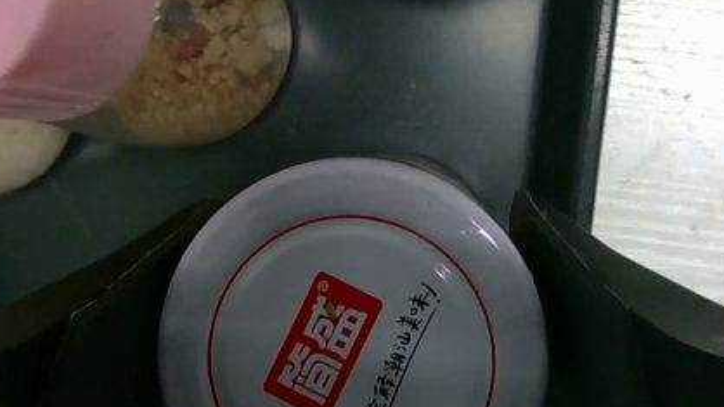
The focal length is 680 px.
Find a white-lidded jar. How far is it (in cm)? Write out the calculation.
Position in the image: (355, 333)
Edge pixels: (160, 345), (544, 345)
Apparent size = 544 − 160 = 384 px
True size ≈ 5.6 cm
Distance from the camera = focal length × true size ÷ apparent size = 680 × 5.6 ÷ 384 = 9.9 cm
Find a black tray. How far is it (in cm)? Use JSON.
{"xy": [459, 64], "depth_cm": 19.9}
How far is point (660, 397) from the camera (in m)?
0.067
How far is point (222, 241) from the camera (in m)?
0.100
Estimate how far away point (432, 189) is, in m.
0.099
